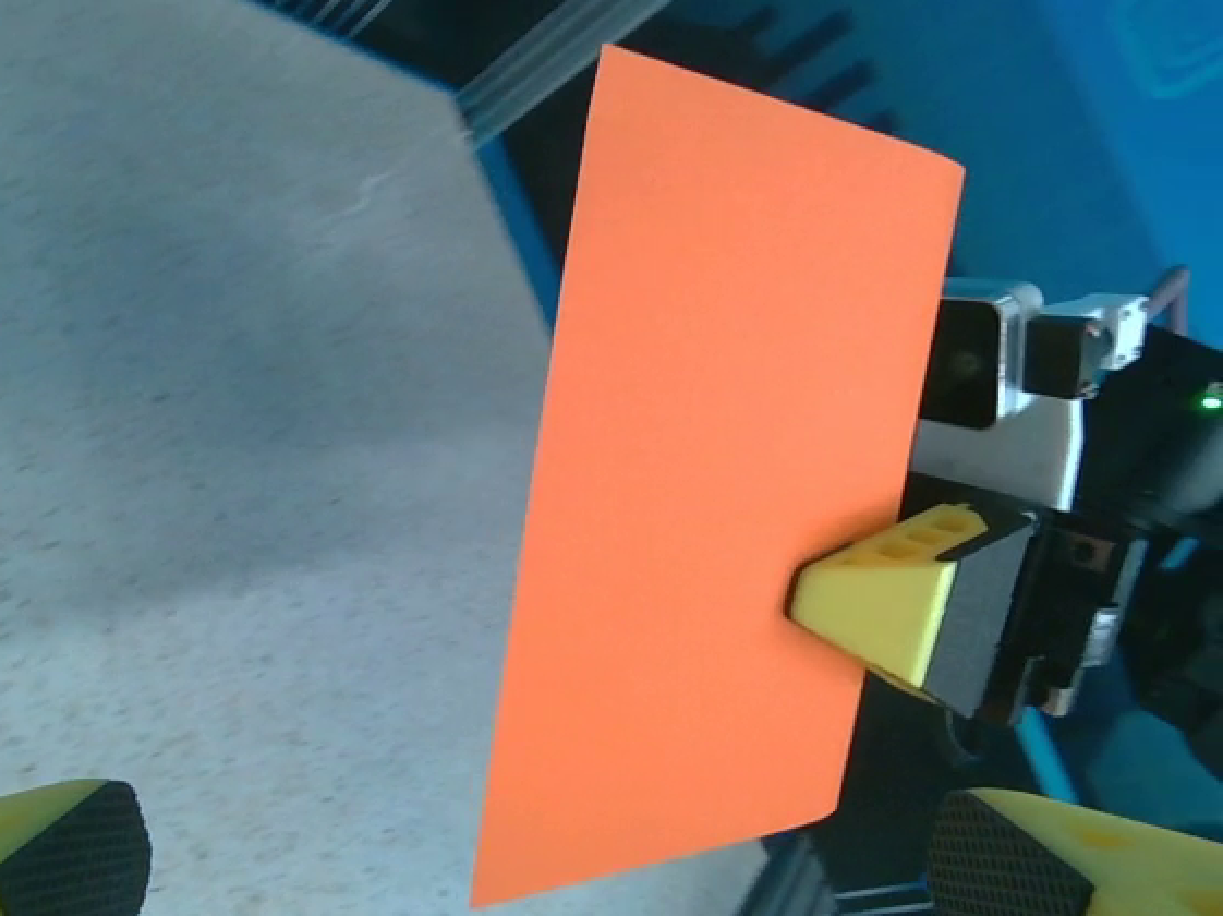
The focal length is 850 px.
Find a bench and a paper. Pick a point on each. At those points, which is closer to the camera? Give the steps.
Bench: pixel (112, 428), depth ≈ 36.2 cm
Paper: pixel (722, 472), depth ≈ 20.3 cm
Compare the depths: 20.3 < 36.2
Closer to the camera: paper
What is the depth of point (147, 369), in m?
0.39
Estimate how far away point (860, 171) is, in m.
0.20
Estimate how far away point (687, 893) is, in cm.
57.6
